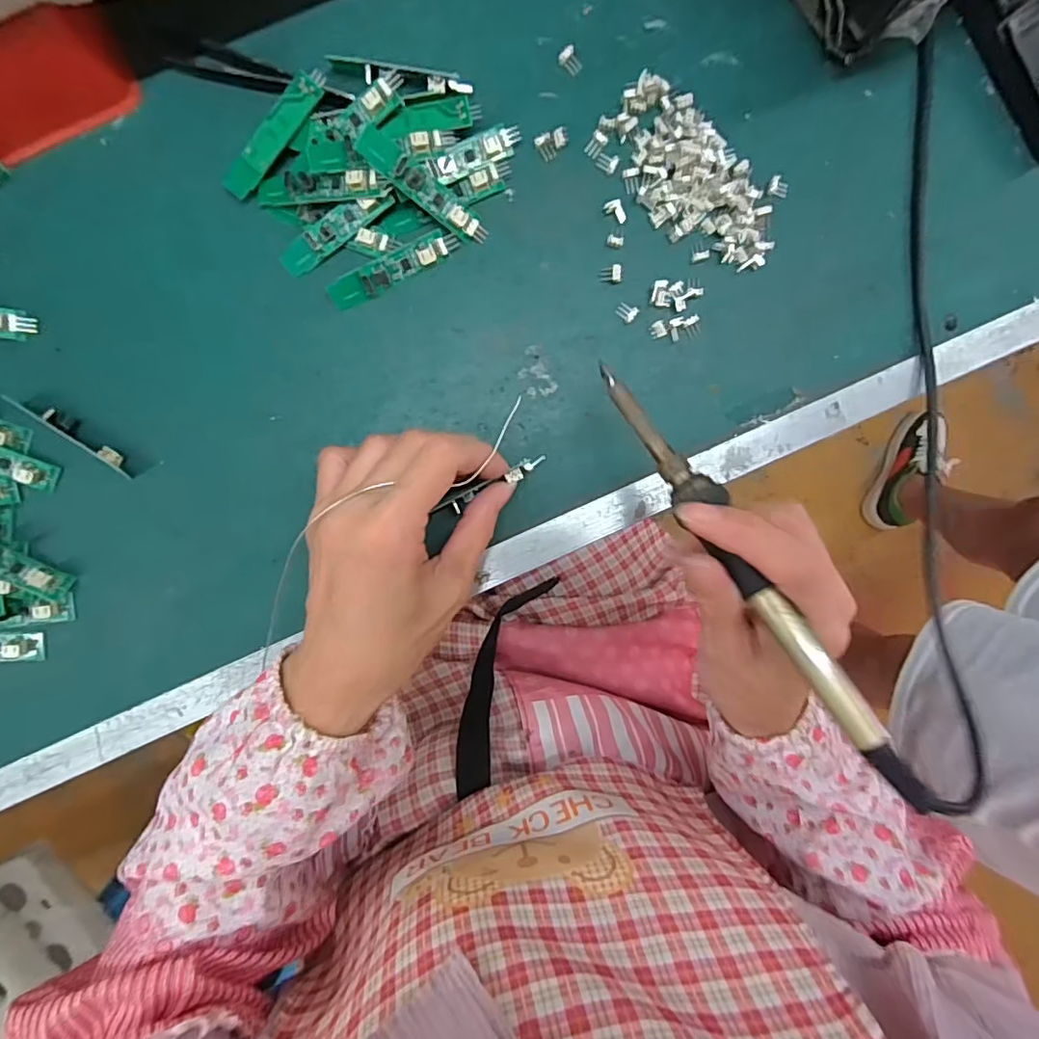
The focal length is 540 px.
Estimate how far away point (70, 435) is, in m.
0.259
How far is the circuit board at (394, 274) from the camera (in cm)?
27.0
